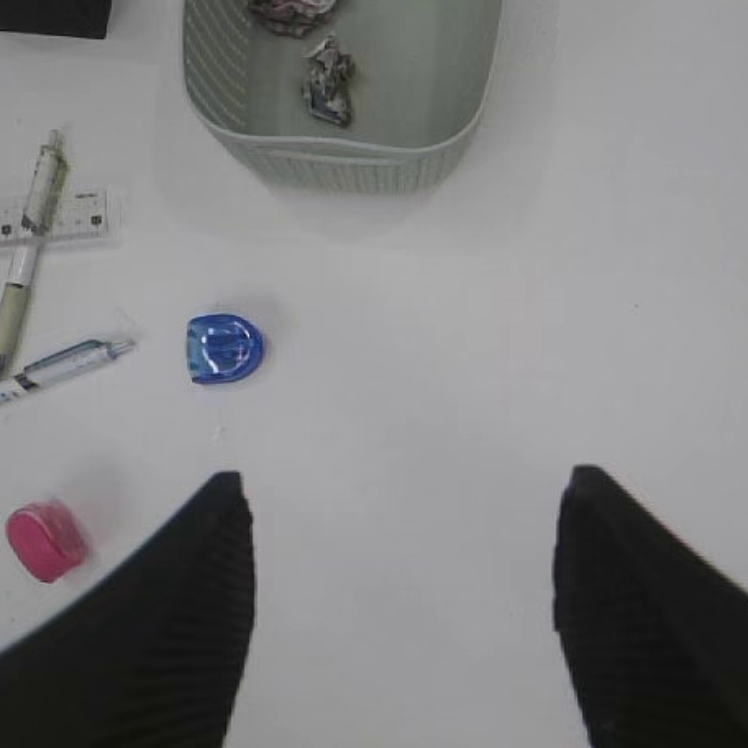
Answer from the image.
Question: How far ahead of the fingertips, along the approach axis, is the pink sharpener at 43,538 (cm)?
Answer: 22.4 cm

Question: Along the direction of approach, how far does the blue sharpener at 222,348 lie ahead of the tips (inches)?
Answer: 11.6 in

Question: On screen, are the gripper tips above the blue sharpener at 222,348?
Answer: No

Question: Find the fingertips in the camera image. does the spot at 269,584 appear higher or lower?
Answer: Lower

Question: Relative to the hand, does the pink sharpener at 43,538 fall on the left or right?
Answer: Left

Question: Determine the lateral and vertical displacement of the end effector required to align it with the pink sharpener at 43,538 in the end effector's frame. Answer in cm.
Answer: Left: 17.2 cm and down: 18.8 cm

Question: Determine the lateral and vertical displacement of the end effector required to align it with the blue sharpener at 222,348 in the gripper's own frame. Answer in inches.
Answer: Left: 3.6 in and down: 4.7 in

